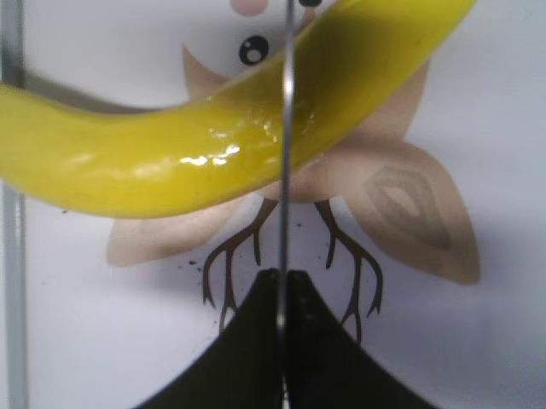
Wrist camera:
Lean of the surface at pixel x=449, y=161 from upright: 90°
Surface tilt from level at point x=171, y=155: 9°
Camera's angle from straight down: 8°
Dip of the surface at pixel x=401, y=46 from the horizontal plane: 34°
